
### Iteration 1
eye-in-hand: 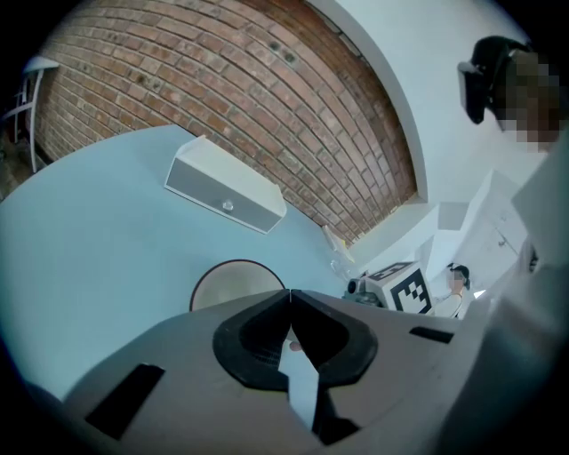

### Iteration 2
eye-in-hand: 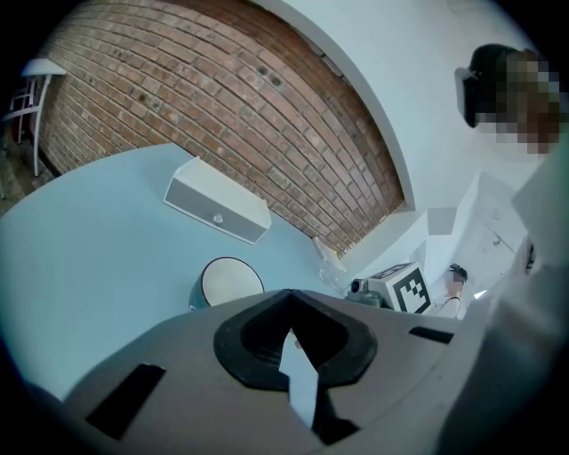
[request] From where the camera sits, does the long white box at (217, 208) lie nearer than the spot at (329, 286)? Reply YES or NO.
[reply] YES
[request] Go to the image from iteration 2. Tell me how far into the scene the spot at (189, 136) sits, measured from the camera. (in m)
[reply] about 0.403 m
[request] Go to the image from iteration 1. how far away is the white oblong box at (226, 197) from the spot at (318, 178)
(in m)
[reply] about 0.472 m
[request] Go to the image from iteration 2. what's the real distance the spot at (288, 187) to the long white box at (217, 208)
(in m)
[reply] about 0.408 m
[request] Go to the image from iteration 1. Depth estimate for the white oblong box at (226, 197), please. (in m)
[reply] about 0.234 m
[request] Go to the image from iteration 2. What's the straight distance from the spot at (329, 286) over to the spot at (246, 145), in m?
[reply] about 0.664 m
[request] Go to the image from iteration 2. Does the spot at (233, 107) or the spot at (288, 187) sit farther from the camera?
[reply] the spot at (288, 187)
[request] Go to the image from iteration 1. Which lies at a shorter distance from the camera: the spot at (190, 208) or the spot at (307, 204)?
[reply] the spot at (190, 208)
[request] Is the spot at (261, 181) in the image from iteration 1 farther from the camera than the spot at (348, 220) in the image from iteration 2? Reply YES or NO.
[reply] NO
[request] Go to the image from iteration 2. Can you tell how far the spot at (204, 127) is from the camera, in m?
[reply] about 0.401 m
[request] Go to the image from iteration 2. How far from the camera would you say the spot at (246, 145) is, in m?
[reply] about 0.479 m
